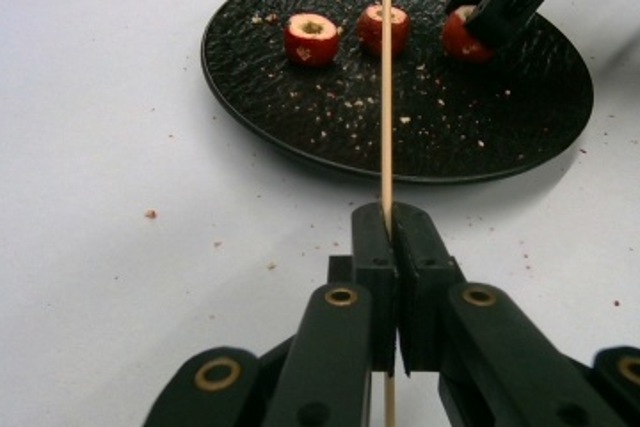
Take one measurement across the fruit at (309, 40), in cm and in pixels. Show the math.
True size ~ 2.8 cm
Edge pixels: (285, 40), (338, 40)
Size in the image = 338 - 285 = 53 px
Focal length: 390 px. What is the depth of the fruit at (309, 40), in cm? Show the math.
Distance from the camera = focal length * true size / size in the image = 390 * 2.8 / 53 = 20.6 cm
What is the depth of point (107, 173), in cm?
17.1
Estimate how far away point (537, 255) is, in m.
0.161
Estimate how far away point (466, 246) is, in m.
0.161
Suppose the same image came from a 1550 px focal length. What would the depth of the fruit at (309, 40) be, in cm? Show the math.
Distance from the camera = focal length * true size / size in the image = 1550 * 2.8 / 53 = 81.9 cm
